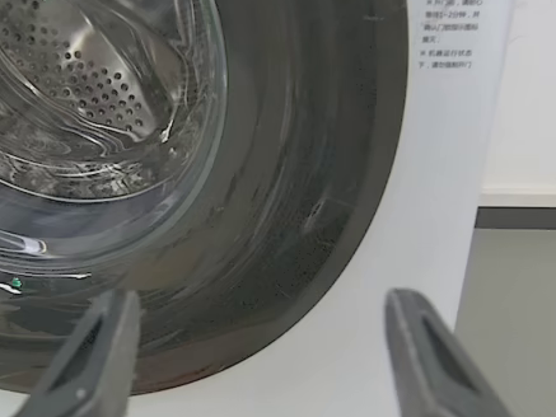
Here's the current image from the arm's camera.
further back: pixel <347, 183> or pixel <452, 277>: pixel <452, 277>
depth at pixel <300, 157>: 0.36 m
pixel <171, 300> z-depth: 0.43 m
